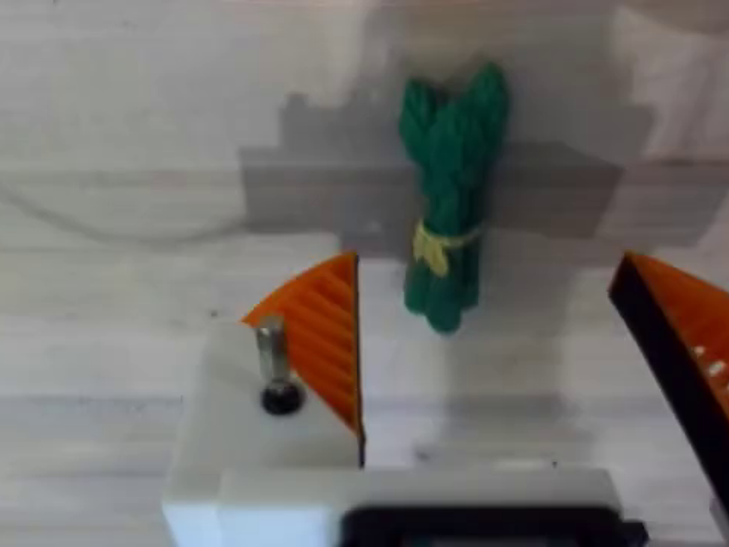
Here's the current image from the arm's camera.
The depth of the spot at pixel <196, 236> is 8.2in.
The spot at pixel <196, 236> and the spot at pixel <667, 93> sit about 6.6in from each other.
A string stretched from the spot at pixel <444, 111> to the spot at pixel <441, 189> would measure 0.9in.
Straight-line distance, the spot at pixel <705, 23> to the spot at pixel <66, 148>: 8.1in.
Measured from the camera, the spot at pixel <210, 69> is 6.8in away.
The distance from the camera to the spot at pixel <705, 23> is 6.5in.
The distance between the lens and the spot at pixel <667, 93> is 7.0in.
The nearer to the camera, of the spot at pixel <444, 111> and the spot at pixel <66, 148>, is the spot at pixel <444, 111>.
